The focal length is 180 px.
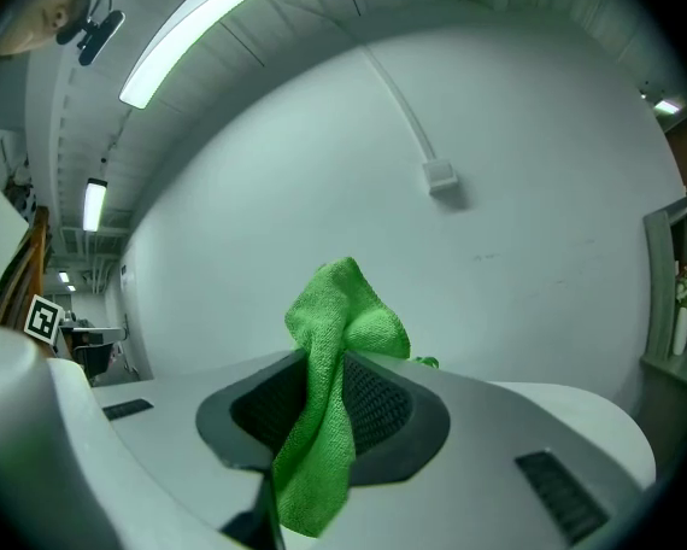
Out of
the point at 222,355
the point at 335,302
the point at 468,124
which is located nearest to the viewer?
the point at 335,302

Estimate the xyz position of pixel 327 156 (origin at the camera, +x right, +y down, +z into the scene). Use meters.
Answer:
(-0.053, -0.432, 0.584)

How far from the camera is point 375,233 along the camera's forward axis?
548 millimetres

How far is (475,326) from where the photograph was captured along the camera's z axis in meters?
0.458

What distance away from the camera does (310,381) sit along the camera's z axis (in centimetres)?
9.9

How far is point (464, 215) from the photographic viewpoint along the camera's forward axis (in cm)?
45.9

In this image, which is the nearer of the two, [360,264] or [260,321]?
[360,264]

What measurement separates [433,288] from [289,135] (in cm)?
80.5

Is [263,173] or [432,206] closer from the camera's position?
[432,206]

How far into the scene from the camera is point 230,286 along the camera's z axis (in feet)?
2.532

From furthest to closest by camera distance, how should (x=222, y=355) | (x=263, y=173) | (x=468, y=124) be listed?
(x=222, y=355), (x=263, y=173), (x=468, y=124)

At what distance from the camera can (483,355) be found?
446 mm

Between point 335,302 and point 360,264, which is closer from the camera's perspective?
point 335,302

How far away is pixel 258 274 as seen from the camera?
0.709 metres

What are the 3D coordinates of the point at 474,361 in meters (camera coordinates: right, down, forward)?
(0.387, 0.255, 0.455)

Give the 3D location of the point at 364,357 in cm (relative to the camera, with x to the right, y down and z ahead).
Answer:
(1.2, 4.4, 9.4)

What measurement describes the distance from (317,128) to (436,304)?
76.1 centimetres

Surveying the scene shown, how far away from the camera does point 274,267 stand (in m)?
0.680

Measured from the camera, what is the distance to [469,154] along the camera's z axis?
0.436 m

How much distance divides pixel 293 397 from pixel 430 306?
0.499m

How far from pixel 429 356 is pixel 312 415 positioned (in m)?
0.518

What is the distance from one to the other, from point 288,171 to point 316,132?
0.643ft

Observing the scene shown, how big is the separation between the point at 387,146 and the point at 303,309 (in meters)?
0.622
